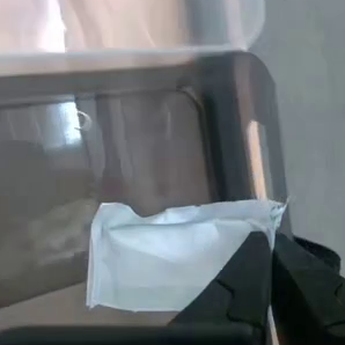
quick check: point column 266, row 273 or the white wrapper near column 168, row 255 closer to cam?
Point column 266, row 273.
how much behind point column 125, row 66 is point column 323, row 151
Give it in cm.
Around 114 centimeters.
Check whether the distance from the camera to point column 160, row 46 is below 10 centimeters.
No.
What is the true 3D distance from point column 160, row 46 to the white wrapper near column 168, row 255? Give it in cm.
Around 19 centimeters.
